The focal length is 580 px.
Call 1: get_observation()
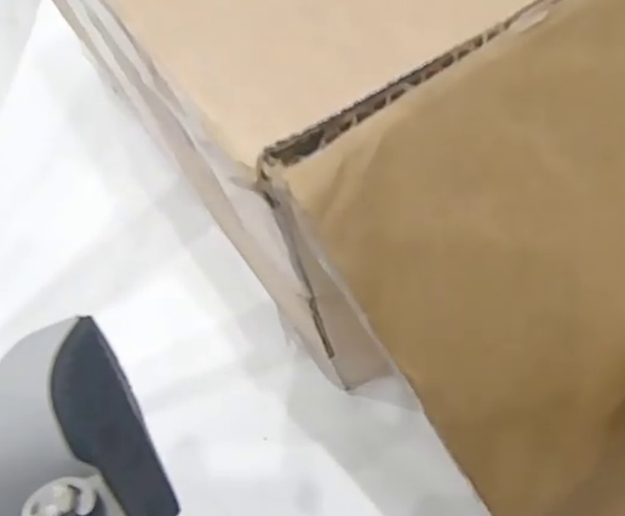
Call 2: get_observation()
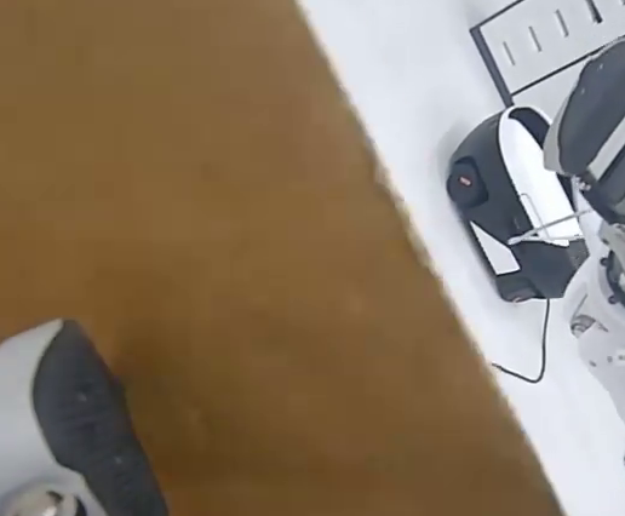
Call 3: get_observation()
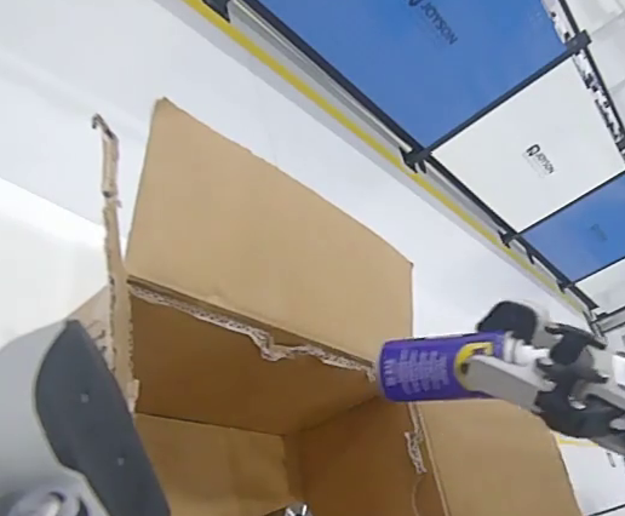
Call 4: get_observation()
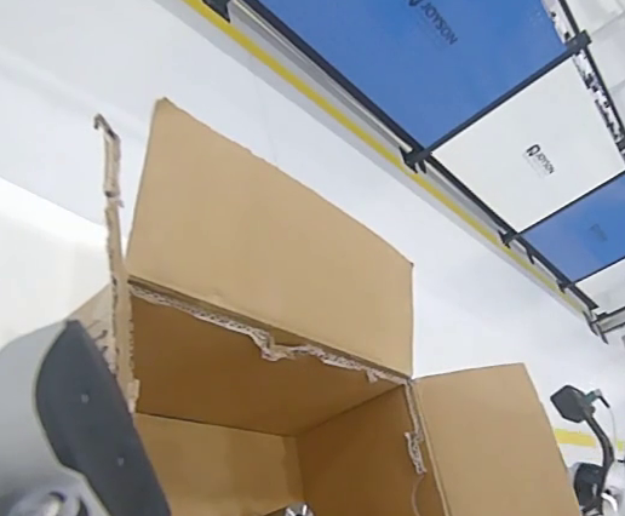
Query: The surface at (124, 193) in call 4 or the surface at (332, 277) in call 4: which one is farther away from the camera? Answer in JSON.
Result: {"value": "surface at (124, 193) in call 4"}
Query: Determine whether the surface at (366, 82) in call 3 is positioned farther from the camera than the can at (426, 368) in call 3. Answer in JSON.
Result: {"value": true}
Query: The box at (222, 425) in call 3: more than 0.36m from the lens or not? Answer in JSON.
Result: {"value": true}
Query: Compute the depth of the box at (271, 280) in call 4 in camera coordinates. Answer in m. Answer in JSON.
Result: {"value_m": 0.430}
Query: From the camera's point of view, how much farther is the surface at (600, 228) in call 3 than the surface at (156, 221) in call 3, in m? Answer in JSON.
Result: {"value_m": 3.617}
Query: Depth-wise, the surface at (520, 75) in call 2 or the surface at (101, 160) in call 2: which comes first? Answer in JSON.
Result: {"value": "surface at (101, 160) in call 2"}
